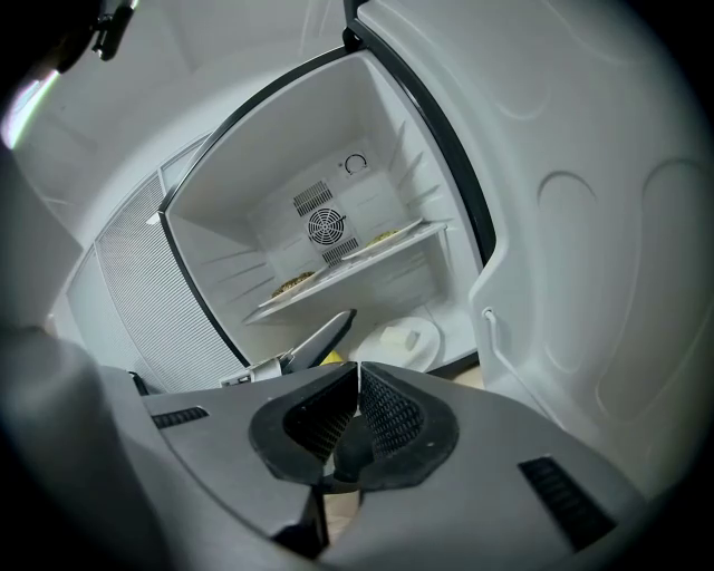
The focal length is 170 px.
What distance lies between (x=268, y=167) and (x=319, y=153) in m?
0.109

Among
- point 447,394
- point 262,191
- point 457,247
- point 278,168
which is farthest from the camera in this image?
point 262,191

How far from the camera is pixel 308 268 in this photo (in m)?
0.392

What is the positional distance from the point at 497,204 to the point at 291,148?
308 millimetres

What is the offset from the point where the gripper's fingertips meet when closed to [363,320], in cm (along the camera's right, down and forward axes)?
(2.0, 4.3, 31.4)

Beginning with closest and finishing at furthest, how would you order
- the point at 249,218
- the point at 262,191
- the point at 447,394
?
the point at 447,394 → the point at 262,191 → the point at 249,218

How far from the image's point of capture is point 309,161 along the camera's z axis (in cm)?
29.9

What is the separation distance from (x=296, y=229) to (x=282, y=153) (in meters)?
0.167

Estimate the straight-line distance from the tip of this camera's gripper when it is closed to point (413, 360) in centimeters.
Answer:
17.0

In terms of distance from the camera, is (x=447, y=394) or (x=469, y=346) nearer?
(x=447, y=394)

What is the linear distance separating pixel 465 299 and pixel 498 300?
143 millimetres

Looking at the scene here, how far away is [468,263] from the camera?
0.587 feet

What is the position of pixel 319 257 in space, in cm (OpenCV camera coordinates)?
(-8.9, -5.9, 38.2)

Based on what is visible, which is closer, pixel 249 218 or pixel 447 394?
pixel 447 394

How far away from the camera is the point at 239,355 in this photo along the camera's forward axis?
0.238 metres

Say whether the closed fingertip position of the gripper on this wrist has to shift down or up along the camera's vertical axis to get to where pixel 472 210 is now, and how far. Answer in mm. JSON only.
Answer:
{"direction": "up", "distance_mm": 119}

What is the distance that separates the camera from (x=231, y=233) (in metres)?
0.301

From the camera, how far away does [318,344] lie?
0.457ft

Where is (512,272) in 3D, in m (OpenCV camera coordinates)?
(0.106, -0.007, 0.092)

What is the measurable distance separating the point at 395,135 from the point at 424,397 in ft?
0.872

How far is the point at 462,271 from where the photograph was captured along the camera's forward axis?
202 mm

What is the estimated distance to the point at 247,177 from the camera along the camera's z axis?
235mm

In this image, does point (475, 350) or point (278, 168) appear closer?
point (475, 350)

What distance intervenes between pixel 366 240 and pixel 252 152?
26.5 cm

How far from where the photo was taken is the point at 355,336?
1.264 feet

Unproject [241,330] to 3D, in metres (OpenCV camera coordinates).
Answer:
(-0.198, 0.081, 0.247)

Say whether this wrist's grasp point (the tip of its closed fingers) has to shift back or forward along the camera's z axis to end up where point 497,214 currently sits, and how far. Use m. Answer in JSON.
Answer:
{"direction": "back", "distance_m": 0.019}
